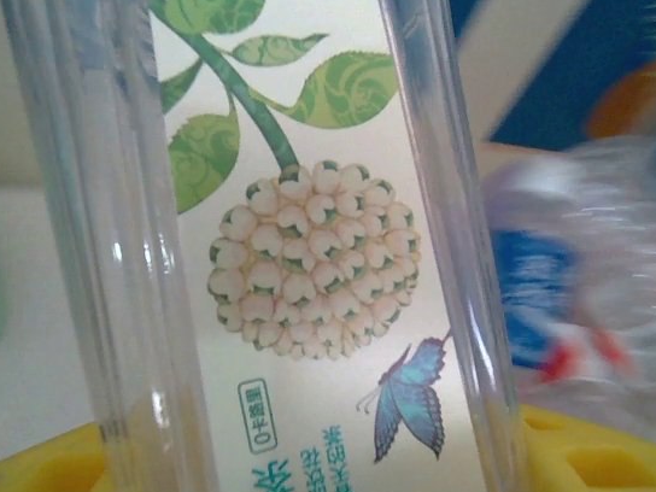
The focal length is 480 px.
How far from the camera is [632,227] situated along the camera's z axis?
300mm

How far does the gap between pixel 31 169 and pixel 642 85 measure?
822 mm

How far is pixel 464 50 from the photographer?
1.845 ft

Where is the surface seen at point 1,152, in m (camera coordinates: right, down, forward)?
(-0.365, -0.105, 0.533)

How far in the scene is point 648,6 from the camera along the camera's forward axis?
568mm

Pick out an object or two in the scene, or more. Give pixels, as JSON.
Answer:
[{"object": "flower-label bottle", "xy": [310, 262]}]

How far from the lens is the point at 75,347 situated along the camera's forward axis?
45.9 cm

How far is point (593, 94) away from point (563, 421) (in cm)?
72.1

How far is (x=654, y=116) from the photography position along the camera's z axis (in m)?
0.719

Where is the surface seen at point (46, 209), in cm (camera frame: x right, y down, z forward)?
(-32.3, -4.2, 54.6)

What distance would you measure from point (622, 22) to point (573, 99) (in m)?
0.112

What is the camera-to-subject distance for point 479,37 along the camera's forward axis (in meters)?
0.553

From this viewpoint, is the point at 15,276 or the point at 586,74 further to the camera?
the point at 586,74

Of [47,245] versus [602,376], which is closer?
[602,376]

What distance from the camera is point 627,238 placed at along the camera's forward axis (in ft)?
0.983

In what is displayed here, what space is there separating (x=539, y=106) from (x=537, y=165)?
451mm

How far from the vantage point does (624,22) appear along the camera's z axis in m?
0.579
